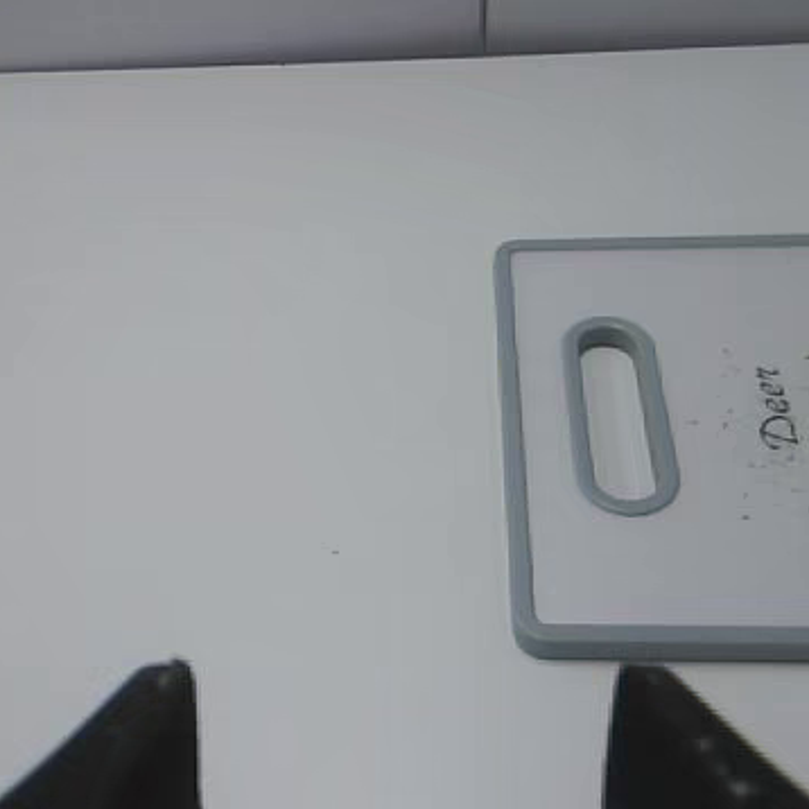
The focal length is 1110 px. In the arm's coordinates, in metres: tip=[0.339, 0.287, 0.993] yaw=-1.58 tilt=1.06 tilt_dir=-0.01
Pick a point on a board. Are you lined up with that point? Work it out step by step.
Board: at (715, 532)
Going straight down, the gripper lands: below the image
Gap right in the image ≈ 0.127 m
Gap up in the image ≈ 0.201 m
Image right, in the arm's axes = (cos(yaw), sin(yaw)) = (cos(-1.58), sin(-1.58)) = (-0.009, -1.000)
Image up, in the arm's axes = (-sin(yaw), cos(yaw)) = (1.000, -0.009)
Move = gap right × image right + gap up × image up = 0.127 × (-0.009, -1.000) + 0.201 × (1.000, -0.009) = (0.200, -0.129) m
New position = tip + move = (0.339, 0.287) + (0.200, -0.129) = (0.539, 0.158) m
Distance to move = √(0.200² + (-0.129)²) = 0.238 m
Lined up (within 0.02 m)? 0.238 ≥ 0.02, so no
